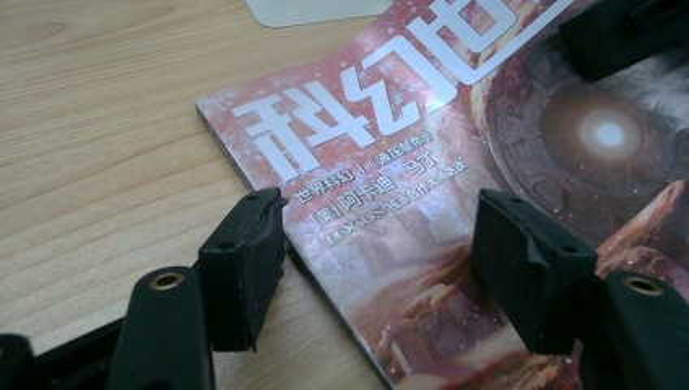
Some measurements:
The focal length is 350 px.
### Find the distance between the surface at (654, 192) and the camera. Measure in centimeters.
12.1 centimeters

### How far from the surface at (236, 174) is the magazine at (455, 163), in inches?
3.0 inches

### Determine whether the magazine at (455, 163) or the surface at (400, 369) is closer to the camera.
the surface at (400, 369)

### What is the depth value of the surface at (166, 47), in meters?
0.162 meters

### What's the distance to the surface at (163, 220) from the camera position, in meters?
0.110 meters

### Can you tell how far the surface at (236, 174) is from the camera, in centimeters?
12.3 centimeters

